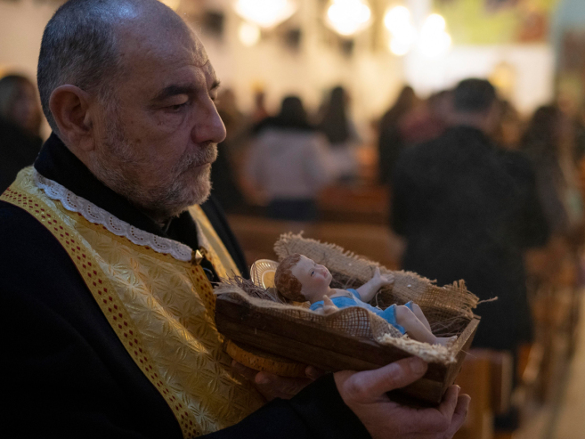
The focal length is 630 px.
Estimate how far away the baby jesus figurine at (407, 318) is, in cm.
113.4
